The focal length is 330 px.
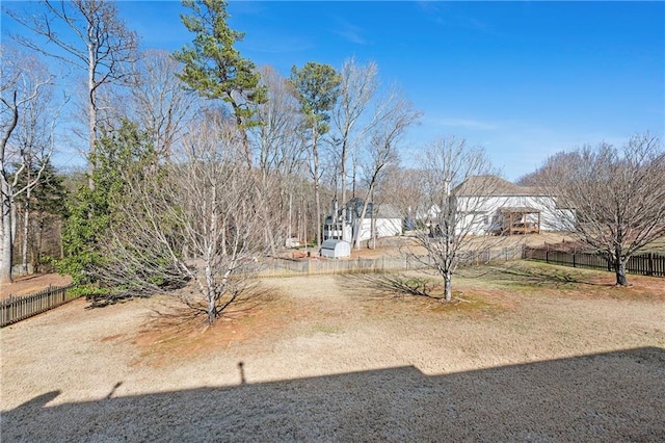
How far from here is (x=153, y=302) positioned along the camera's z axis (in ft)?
40.1

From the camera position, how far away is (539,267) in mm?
17672

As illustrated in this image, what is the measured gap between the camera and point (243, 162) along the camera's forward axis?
10039 mm

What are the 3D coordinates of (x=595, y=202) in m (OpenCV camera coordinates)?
(9.62, -0.70, 11.92)

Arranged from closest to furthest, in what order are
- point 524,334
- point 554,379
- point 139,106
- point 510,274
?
point 554,379
point 524,334
point 510,274
point 139,106

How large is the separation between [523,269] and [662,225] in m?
6.69

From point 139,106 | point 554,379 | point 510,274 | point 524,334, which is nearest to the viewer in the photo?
point 554,379

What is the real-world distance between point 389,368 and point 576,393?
300 cm

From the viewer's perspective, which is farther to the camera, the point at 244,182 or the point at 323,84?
the point at 323,84

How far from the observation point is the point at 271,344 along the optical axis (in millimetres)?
7617

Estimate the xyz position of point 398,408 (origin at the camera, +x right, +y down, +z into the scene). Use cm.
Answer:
(100, 284, 497)

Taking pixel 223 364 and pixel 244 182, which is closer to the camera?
pixel 223 364

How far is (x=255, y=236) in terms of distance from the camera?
30.6 ft

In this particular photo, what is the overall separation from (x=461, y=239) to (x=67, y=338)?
11334 mm

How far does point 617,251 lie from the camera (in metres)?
11.7

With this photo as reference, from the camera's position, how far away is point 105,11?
46.1 feet

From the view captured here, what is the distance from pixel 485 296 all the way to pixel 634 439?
25.3 feet

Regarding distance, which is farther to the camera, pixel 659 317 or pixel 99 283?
pixel 99 283

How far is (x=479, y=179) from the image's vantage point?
10.5 m

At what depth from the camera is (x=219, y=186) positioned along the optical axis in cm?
827

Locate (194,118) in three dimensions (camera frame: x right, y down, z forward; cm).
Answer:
(-890, -668, 2111)

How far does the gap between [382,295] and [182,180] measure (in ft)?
26.0

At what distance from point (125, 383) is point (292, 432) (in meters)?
3.62
